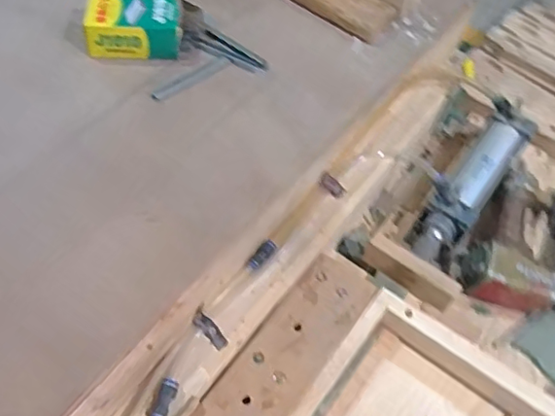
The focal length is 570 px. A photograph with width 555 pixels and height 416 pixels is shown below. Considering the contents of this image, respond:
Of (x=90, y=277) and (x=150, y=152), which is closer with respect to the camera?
(x=90, y=277)

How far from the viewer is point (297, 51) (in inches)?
30.31

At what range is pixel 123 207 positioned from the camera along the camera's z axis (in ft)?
2.003

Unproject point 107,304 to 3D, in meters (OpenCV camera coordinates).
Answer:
(-0.175, 0.099, 0.571)

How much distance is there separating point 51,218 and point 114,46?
0.813 feet

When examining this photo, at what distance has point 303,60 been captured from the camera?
0.759 m

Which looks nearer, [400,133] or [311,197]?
[311,197]

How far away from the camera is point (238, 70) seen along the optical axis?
2.414 feet

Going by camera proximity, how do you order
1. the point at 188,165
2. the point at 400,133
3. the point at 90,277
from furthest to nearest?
1. the point at 400,133
2. the point at 188,165
3. the point at 90,277

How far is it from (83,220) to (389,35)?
1.543ft

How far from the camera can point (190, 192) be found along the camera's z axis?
623 millimetres

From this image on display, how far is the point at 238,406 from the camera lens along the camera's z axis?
59.1cm

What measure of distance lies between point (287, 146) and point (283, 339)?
22.4 cm

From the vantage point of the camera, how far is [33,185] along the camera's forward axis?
1.983 ft

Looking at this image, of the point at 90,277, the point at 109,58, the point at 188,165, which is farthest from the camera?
the point at 109,58

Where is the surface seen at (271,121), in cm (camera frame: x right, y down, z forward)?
(-0.9, -10.7, 70.0)

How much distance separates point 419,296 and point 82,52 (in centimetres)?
52.8

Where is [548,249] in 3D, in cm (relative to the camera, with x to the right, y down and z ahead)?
(36.5, 5.6, 81.4)

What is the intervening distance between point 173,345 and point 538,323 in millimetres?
471

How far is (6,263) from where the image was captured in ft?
1.863

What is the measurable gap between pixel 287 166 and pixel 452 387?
321mm

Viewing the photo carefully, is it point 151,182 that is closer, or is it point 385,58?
point 151,182

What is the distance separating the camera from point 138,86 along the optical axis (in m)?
0.692
